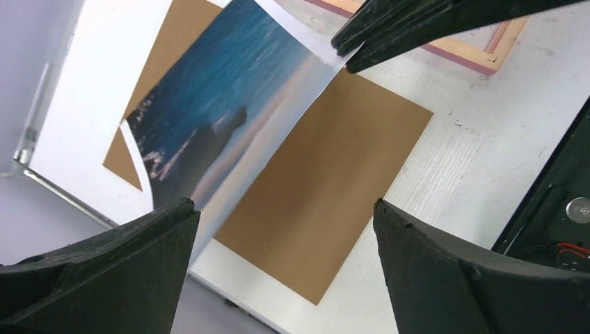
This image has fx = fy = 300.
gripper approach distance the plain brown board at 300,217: 136 mm
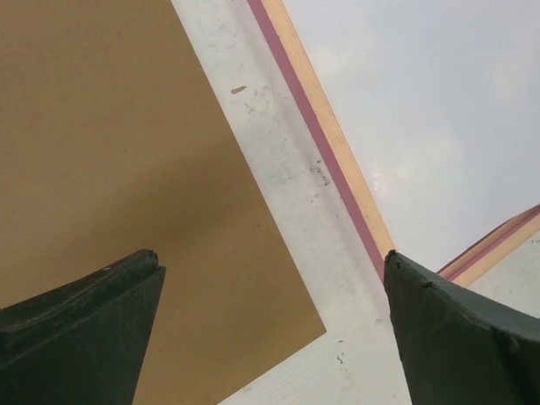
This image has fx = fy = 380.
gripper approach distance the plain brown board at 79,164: 103 mm
